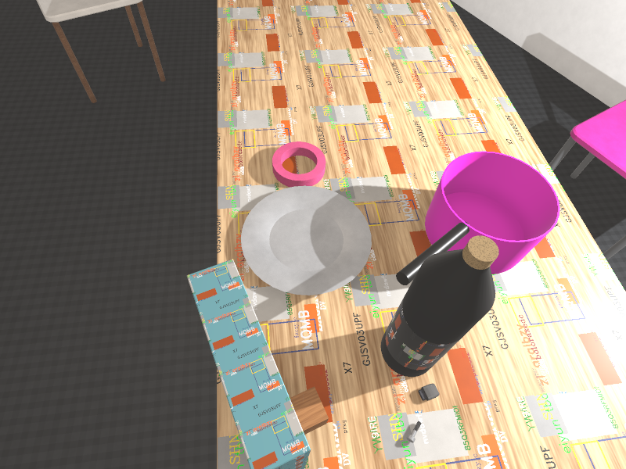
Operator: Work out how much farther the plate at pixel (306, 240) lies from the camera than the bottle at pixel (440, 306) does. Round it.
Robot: 32cm
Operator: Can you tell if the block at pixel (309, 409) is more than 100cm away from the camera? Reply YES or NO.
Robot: NO
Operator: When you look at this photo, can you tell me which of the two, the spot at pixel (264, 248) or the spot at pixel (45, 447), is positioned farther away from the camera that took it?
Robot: the spot at pixel (45, 447)
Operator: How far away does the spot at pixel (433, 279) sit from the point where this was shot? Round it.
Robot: 44cm
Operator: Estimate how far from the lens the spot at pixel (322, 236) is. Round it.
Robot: 76cm
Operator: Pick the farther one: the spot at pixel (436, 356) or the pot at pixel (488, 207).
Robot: the pot at pixel (488, 207)
